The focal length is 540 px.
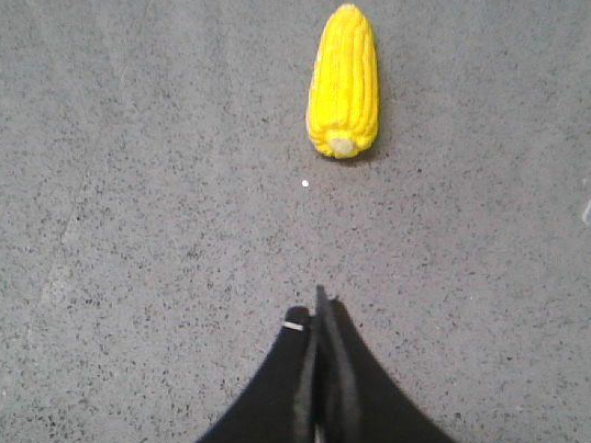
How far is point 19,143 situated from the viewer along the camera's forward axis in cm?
40.8

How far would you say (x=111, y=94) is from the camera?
44.4 centimetres

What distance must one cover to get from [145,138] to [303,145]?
0.394 feet

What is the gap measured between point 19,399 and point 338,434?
272mm

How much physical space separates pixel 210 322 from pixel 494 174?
221 millimetres

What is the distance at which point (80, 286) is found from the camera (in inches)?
13.09

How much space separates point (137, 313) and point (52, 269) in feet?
0.22

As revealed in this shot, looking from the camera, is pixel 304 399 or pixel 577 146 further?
pixel 577 146

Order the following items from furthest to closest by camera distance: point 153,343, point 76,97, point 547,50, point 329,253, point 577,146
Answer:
point 547,50
point 76,97
point 577,146
point 329,253
point 153,343

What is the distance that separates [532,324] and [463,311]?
0.04 metres

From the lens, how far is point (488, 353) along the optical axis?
0.980ft

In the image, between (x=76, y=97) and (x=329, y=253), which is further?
(x=76, y=97)

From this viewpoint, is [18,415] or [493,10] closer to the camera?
[18,415]

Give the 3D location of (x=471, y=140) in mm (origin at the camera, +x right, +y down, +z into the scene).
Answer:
(133, -61, 402)

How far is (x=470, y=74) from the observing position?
1.487 ft

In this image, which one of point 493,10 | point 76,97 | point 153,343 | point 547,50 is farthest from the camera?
point 493,10

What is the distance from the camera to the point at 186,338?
0.31m

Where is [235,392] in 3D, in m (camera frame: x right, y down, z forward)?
(-0.031, 0.090, 0.290)

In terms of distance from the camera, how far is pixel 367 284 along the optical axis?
0.33 meters

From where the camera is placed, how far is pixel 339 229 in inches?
13.96

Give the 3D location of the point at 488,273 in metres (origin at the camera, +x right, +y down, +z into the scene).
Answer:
(0.118, 0.032, 0.330)

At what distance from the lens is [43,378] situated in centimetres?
29.8

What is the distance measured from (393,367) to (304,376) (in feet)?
0.73
